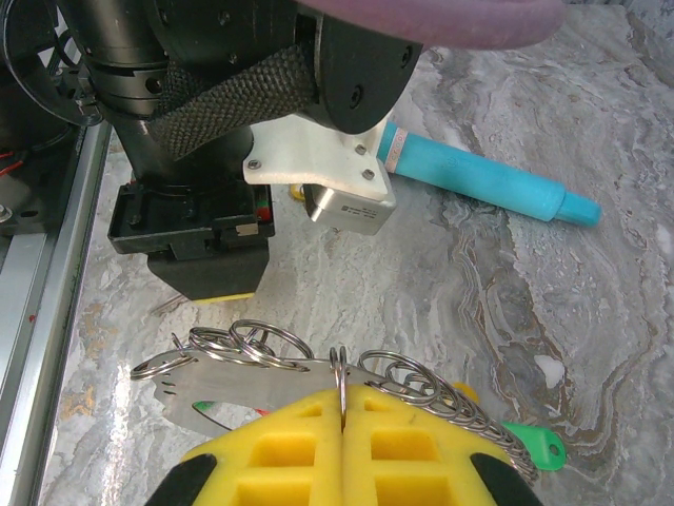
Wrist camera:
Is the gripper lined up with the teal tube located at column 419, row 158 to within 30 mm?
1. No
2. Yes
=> 1.
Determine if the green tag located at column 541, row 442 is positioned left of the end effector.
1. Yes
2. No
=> 2.
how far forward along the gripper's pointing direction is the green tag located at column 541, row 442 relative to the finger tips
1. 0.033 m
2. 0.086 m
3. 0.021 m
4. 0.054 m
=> 2.
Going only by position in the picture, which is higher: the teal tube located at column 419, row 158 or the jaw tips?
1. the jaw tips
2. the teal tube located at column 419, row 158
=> 2.
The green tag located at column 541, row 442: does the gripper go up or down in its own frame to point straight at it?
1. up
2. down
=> 2.
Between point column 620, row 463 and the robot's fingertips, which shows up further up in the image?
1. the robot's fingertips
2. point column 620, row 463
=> 1.
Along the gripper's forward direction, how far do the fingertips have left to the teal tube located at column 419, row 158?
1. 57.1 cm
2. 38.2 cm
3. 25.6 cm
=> 3.
